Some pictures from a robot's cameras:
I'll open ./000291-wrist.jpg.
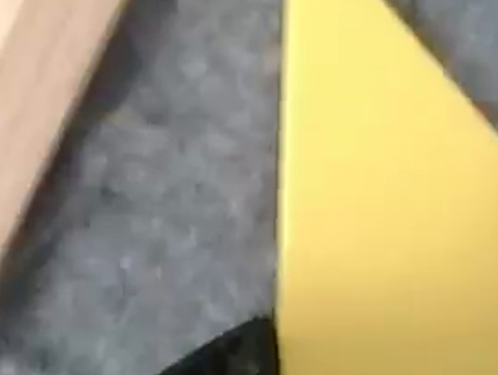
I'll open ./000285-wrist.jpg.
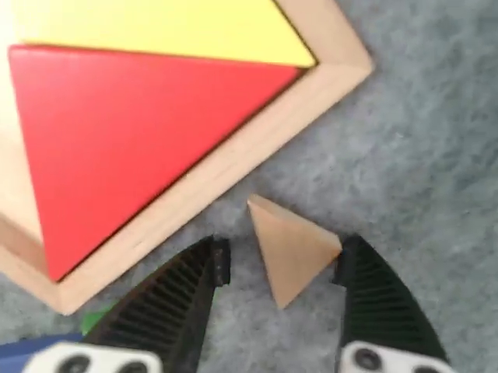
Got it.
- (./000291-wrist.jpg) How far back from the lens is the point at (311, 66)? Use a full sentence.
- The camera depth at the point at (311, 66) is 10.7 centimeters.
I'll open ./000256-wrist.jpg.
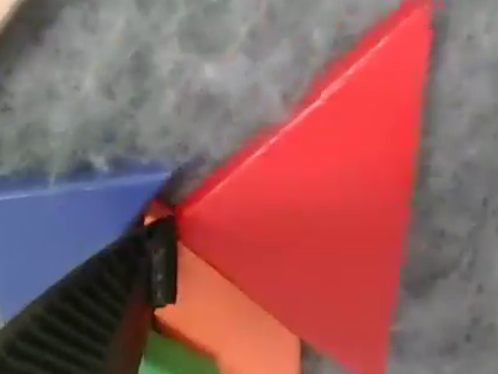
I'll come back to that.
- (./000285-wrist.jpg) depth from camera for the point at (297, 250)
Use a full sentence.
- The point at (297, 250) has a depth from the camera of 11.1 centimeters.
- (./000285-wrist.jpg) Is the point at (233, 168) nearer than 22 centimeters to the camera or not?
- Yes
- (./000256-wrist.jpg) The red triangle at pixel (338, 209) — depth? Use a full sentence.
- The camera sees the red triangle at pixel (338, 209) at a depth of 11.4 centimeters.
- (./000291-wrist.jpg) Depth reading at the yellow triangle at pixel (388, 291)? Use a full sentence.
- The depth of the yellow triangle at pixel (388, 291) is 11.2 centimeters.
